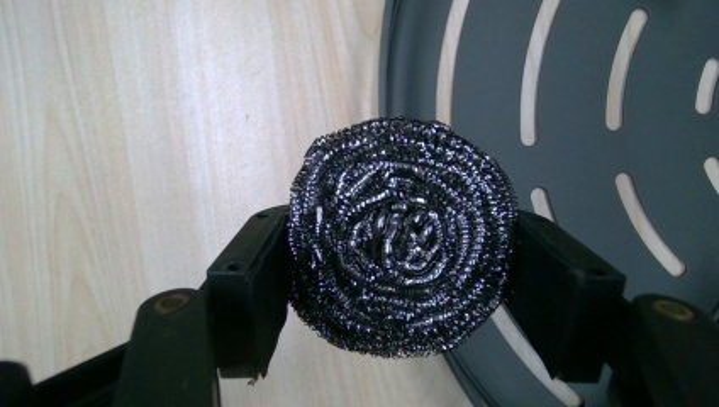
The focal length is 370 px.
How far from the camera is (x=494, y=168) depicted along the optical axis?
2.98 inches

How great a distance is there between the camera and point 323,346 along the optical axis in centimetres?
18.8

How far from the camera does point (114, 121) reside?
0.186 meters

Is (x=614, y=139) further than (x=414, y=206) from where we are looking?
Yes

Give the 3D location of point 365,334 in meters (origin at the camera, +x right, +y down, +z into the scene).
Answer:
(0.001, 0.027, 0.075)

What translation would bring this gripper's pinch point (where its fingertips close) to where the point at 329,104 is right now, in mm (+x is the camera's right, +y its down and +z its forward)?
(-23, -55, 69)

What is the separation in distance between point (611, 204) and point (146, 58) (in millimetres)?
241

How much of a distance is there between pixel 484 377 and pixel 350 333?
142 millimetres

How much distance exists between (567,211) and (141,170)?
0.214 metres

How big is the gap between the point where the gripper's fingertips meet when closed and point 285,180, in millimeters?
87

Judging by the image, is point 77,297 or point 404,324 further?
point 77,297

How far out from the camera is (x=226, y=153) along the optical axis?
185 millimetres

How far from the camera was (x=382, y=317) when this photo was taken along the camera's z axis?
7.4cm

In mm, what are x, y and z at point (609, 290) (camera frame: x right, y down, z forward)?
(44, 15, 64)

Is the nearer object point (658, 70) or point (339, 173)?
point (339, 173)

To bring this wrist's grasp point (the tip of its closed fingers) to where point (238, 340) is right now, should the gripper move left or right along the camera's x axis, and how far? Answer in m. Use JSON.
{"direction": "left", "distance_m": 0.031}

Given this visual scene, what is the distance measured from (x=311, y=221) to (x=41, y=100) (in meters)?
0.198

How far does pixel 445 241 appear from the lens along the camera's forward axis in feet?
0.240

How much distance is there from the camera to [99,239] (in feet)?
0.622

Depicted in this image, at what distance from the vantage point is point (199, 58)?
0.183 metres

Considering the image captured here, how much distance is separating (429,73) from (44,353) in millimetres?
246

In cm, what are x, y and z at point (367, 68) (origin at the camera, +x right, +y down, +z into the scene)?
(0.4, -6.5, 17.9)

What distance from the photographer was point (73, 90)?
18.6 centimetres

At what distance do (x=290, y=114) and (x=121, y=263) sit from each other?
117mm

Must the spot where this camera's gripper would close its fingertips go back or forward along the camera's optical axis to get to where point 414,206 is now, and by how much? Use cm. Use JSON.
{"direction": "back", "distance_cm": 4.0}
